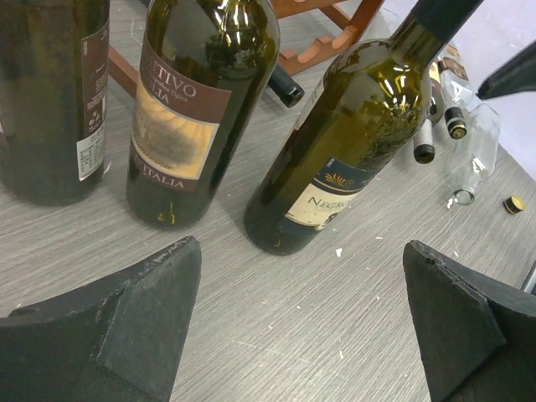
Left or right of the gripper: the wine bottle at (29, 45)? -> left
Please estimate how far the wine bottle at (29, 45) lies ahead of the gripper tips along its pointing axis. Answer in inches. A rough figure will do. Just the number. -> 4
